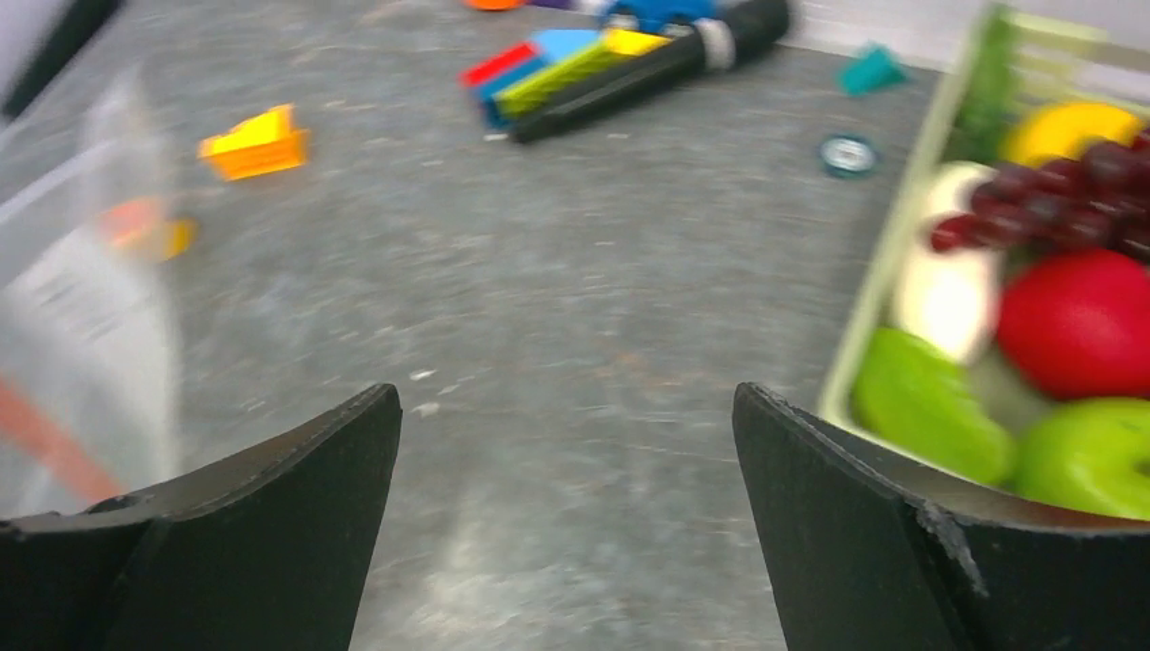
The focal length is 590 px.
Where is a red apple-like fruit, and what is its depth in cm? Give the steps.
Position in the image: (1072, 335)
Edges: (1073, 252), (1073, 398)
Span in the image = 398 - 252 = 146 px
True span: about 7.2 cm
Depth = focal length * true span / span in the image = 590 * 7.2 / 146 = 29.1 cm
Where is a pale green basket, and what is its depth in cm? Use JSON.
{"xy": [1059, 46], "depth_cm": 34.3}
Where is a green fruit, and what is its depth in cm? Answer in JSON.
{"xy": [916, 406], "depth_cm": 29.3}
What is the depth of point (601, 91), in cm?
43.5
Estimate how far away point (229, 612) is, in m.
0.075
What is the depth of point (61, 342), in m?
0.439
